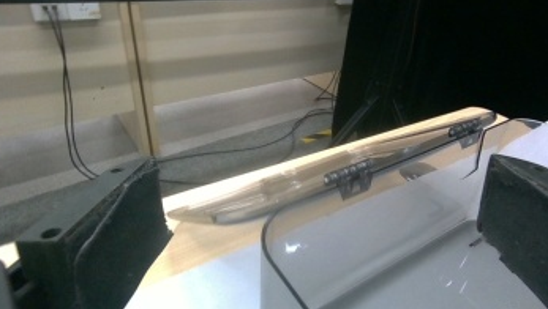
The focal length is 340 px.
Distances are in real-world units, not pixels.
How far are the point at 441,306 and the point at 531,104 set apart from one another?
3.861ft

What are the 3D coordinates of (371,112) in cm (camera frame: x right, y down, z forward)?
(41.8, -17.9, 144.7)

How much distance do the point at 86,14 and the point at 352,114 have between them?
1028mm

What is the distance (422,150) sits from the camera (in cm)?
19.6

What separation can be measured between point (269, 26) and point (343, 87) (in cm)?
39.9

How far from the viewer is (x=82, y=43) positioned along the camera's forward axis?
1.079 meters

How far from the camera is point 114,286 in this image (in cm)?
7.2

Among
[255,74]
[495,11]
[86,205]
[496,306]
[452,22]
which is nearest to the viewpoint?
[86,205]

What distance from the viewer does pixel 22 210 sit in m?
1.184

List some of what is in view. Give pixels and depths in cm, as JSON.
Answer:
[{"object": "box", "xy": [362, 273], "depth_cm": 23.5}]

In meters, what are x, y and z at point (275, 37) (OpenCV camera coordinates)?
(0.007, -0.500, 1.449)

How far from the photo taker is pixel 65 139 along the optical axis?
151.7cm

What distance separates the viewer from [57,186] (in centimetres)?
128.2

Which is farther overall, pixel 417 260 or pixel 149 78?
pixel 149 78

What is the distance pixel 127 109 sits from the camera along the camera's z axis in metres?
1.278

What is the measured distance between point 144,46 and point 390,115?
99.1 centimetres

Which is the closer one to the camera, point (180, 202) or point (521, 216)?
point (521, 216)

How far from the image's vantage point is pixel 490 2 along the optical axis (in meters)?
1.082
